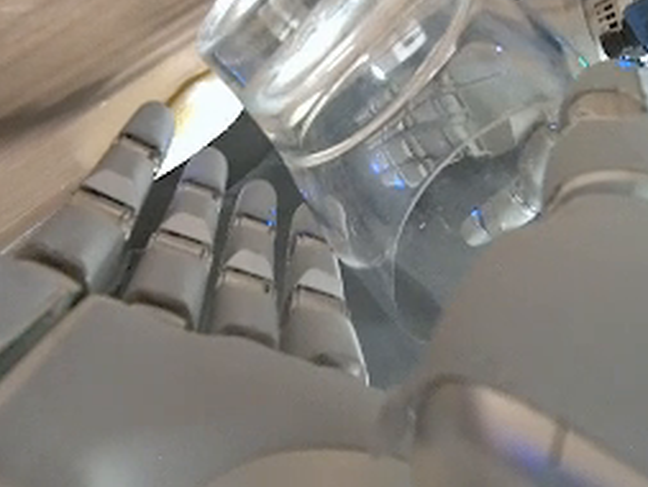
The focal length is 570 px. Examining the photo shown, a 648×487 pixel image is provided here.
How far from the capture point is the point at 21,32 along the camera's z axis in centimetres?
11.1

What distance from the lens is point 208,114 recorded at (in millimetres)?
314

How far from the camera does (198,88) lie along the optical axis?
29.1 centimetres

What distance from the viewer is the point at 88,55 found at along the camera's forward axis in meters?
0.150

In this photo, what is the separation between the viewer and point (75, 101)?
0.181 m
